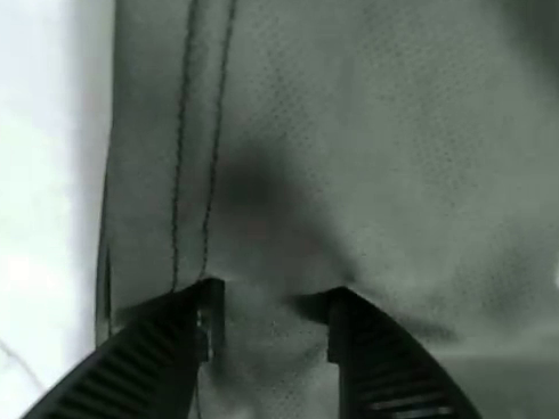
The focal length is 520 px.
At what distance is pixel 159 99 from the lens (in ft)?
0.32

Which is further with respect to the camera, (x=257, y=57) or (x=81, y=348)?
(x=81, y=348)

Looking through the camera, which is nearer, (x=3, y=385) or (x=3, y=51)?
(x=3, y=51)

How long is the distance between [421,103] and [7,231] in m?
0.10

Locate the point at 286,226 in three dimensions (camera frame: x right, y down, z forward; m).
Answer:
(0.002, 0.004, 0.115)

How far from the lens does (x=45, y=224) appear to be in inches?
4.62

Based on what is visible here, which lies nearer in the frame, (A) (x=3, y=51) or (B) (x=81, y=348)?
(A) (x=3, y=51)

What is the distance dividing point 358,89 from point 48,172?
0.222 feet

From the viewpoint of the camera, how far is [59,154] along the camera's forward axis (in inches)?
4.26

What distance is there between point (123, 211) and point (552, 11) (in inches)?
3.56

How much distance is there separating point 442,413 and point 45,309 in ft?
0.32

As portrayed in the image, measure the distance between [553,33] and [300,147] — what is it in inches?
1.99

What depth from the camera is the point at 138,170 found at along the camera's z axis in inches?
4.11

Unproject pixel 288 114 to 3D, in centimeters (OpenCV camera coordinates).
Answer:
(0.2, -1.8, 10.0)

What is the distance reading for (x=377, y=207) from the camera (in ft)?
0.37

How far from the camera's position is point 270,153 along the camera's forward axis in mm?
104

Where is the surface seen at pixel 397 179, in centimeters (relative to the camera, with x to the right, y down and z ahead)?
(2.4, -0.6, 11.1)

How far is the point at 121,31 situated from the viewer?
9.5 cm

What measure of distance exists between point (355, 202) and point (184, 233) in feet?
0.12

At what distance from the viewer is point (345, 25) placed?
9.6 centimetres

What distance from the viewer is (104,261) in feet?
0.39
